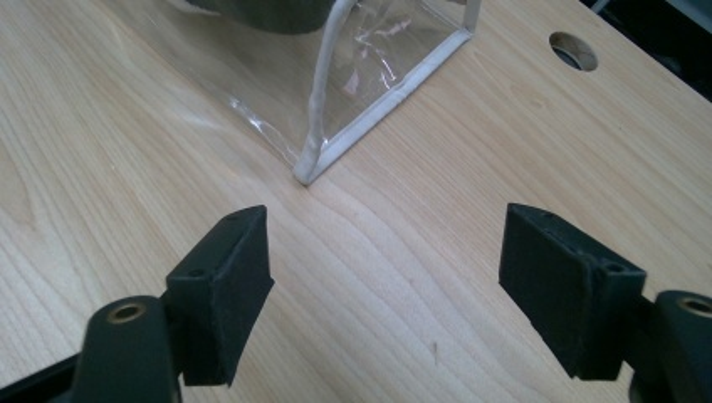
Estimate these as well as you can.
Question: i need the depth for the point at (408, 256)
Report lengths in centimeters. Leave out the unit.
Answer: 19.2

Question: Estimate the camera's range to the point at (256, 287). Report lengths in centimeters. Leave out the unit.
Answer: 8.5

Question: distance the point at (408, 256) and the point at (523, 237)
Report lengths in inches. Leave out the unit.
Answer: 4.2

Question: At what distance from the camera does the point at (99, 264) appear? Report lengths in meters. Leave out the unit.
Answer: 0.154

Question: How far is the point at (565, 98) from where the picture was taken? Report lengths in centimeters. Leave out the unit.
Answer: 29.0

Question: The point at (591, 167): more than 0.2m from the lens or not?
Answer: Yes

